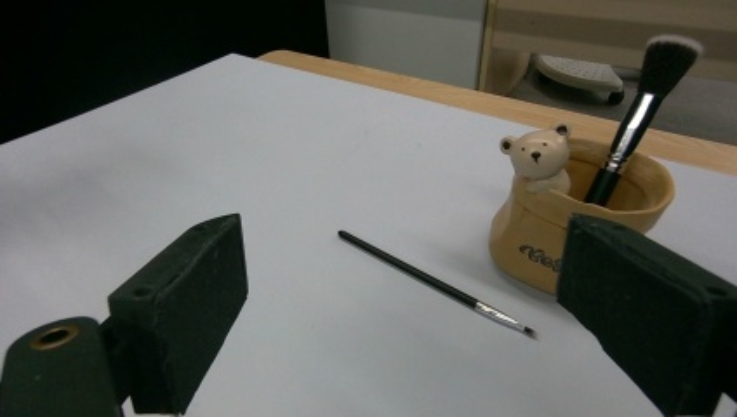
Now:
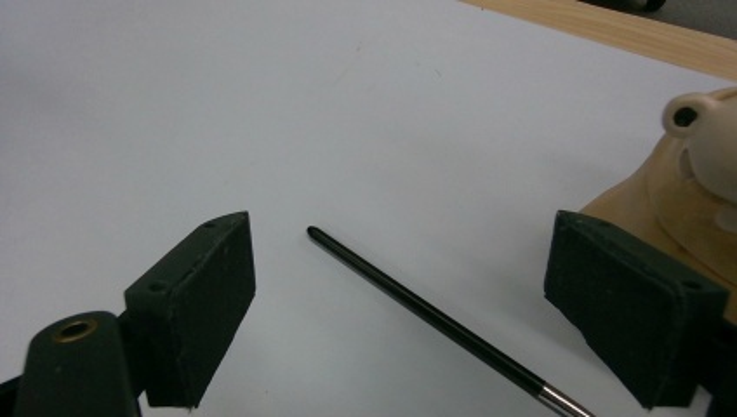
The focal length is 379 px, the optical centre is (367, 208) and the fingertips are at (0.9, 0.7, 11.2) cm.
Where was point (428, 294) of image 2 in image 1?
[418, 264]
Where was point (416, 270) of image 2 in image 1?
[409, 253]
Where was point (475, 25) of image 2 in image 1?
[445, 116]
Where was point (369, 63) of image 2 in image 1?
[374, 141]
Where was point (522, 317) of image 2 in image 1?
[471, 273]
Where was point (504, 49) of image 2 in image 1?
[464, 130]
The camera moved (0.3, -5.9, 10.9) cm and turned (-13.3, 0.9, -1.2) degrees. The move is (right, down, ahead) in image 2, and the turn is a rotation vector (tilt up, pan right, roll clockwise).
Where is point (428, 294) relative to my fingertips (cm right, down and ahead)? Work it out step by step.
Same point in image 1: (418, 264)
Lens distortion: small
Without the rotation = (418, 264) rotated by (13.3, -0.9, 1.2) degrees = (411, 177)
Parallax in y = 177 - 294 = -117 px
Pixels from centre = 177 - 208 = -31 px
Depth = (focal length * move down - pixels from centre * move ahead) / parallax = (379 * (-5.9) - (-31) * 10.9) / (-117) = (-2236.1 - (-337.9)) / (-117) = -1898.2 / (-117) = 16.2 cm
Right of the camera = (x - centre x) * depth / focal length = (428 - 367) * 16.2 / 379 = 2.6 cm
Down from the camera = (y - centre y) * depth / focal length = (294 - 208) * 16.2 / 379 = 3.7 cm
Offset = (right, down, depth) - fingertips = (2.6, 3.7, 16.2) - (0.9, 0.7, 11.2) = (1.7, 3.0, 5.0) cm
Between the fingers? no
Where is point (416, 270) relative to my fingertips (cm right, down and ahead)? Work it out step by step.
Same point in image 1: (409, 253)
Lens distortion: small
Without the rotation = (409, 253) rotated by (13.3, -0.9, 1.2) degrees = (403, 165)
Parallax in y = 165 - 270 = -105 px
Pixels from centre = 165 - 208 = -43 px
Depth = (focal length * move down - pixels from centre * move ahead) / parallax = (379 * (-5.9) - (-43) * 10.9) / (-105) = (-2236.1 - (-468.7)) / (-105) = -1767.4 / (-105) = 16.8 cm
Right of the camera = (x - centre x) * depth / focal length = (416 - 367) * 16.8 / 379 = 2.2 cm
Down from the camera = (y - centre y) * depth / focal length = (270 - 208) * 16.8 / 379 = 2.7 cm
Offset = (right, down, depth) - fingertips = (2.2, 2.7, 16.8) - (0.9, 0.7, 11.2) = (1.3, 2.0, 5.6) cm
Between the fingers? no
